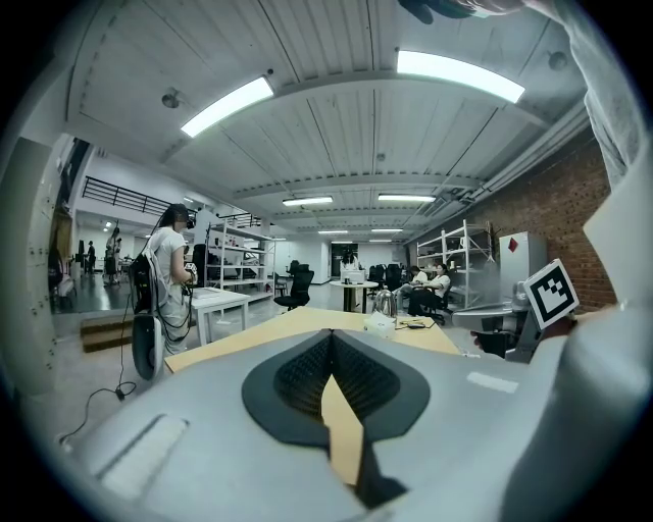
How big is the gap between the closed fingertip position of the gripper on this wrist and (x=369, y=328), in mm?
682

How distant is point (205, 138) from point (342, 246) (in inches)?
198.41

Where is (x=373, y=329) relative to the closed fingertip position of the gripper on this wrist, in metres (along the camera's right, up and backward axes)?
(0.202, -0.290, -0.558)

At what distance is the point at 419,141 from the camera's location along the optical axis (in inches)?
67.22

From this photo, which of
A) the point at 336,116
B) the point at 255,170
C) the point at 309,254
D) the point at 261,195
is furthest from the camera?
the point at 309,254

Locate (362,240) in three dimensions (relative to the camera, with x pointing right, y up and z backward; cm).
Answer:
(123.5, 61.7, -555.3)

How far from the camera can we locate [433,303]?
273.5cm

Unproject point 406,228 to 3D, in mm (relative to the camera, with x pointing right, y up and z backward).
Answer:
(2808, 1017, -5196)

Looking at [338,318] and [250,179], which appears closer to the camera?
[338,318]

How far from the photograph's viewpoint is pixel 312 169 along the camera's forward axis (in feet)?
8.672

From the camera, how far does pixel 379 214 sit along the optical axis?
14.678 ft

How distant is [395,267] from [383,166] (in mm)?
2886

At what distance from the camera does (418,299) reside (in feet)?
9.589

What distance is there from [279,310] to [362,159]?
11.861 feet

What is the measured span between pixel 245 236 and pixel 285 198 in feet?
4.759

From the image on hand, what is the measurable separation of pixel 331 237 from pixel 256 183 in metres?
3.301

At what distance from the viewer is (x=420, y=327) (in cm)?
75.3

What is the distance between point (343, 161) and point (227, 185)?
2645 millimetres

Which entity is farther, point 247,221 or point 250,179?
point 247,221

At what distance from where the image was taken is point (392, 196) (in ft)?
9.318

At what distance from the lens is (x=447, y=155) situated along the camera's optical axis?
6.077ft

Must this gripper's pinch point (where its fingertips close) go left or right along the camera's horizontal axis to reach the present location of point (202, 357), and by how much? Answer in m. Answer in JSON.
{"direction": "left", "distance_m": 0.463}

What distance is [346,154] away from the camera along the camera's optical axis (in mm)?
2187

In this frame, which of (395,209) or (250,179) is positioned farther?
(395,209)

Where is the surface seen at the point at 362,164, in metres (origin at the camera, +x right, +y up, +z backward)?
(0.588, 1.619, -2.432)

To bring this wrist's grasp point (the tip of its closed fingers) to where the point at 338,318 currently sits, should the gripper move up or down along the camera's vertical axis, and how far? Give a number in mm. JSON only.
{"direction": "down", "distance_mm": 355}

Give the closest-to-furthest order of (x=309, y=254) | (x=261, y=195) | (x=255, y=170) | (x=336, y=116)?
1. (x=336, y=116)
2. (x=255, y=170)
3. (x=261, y=195)
4. (x=309, y=254)
